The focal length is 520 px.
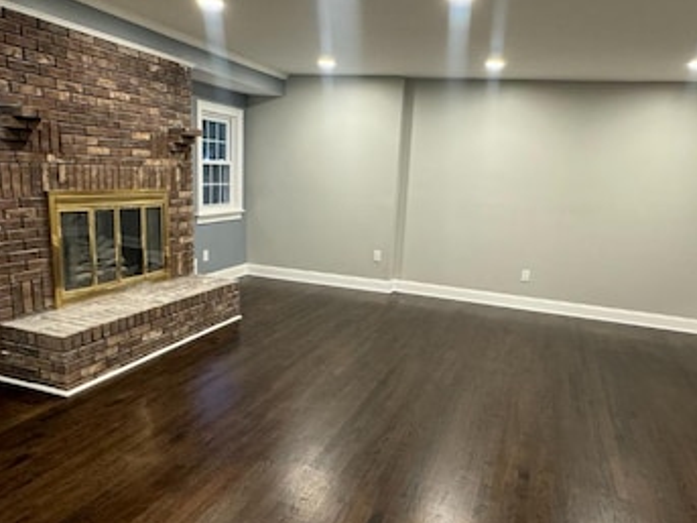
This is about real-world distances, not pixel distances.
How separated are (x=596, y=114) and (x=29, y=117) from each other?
5.04 metres

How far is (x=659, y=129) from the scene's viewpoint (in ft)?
17.1

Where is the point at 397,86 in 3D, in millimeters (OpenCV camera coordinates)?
(571, -1942, 5976)

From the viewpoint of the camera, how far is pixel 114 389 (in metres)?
3.40

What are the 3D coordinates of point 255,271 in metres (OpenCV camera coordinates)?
(-1.21, 0.16, 6.97)

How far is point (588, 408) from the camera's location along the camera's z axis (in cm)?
341

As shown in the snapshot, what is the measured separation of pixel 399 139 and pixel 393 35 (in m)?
1.98

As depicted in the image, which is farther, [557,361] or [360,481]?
[557,361]

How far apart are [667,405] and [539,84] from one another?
3.58m

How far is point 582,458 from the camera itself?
2.77 metres

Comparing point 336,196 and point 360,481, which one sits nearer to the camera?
point 360,481

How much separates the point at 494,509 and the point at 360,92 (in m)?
4.93

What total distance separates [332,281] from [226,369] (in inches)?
115

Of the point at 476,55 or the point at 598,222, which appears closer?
the point at 476,55

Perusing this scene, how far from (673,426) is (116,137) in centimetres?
450

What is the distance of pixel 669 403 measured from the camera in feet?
11.6

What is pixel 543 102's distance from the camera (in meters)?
5.60

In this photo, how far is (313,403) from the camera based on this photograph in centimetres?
330

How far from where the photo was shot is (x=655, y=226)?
533 cm

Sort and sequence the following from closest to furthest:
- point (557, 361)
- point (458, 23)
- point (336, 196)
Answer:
point (458, 23)
point (557, 361)
point (336, 196)

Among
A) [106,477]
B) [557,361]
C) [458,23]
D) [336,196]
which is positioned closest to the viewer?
[106,477]

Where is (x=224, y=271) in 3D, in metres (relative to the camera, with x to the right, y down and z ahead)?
(-1.53, 0.15, 6.64)

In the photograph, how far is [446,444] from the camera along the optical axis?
2.88 meters
